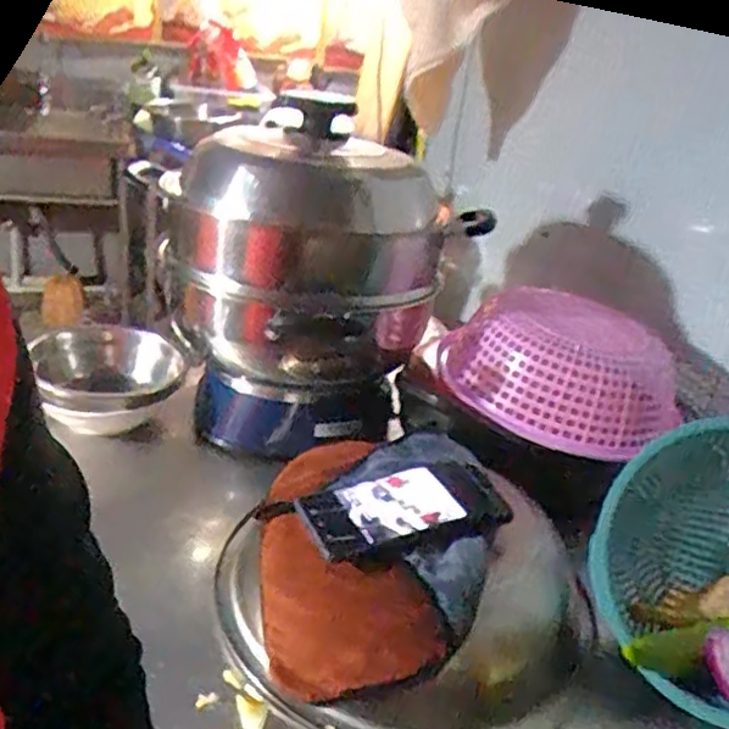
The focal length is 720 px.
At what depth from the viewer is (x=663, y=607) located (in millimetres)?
700

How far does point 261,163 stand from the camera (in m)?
0.835

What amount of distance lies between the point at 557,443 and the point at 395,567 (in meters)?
0.297

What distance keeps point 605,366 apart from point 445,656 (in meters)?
0.368

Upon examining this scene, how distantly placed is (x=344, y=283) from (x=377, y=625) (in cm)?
38.2

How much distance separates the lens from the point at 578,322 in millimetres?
843

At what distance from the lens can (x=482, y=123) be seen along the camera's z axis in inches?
65.41

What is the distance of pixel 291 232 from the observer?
0.845m

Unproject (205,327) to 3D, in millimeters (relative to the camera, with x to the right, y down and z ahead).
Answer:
(-191, -45, 858)

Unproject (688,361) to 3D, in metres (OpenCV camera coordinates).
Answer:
(0.415, -0.004, 0.917)

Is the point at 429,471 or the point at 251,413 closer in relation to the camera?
the point at 429,471

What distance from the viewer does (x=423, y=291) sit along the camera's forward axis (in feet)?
2.794

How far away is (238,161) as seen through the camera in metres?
0.800

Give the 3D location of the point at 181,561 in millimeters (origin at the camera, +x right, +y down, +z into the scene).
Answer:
(-242, 260, 945)

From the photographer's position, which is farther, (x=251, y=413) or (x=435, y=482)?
(x=251, y=413)

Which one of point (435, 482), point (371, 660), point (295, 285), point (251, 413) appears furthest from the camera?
point (251, 413)

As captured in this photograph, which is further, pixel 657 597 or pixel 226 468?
pixel 226 468

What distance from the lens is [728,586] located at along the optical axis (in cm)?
69.0

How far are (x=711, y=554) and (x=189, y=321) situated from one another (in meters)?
0.639

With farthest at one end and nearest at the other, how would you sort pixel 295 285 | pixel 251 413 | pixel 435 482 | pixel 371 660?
1. pixel 251 413
2. pixel 295 285
3. pixel 435 482
4. pixel 371 660

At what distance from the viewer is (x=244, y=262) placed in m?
0.830

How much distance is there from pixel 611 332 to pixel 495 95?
3.005 feet

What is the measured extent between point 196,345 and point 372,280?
232 millimetres
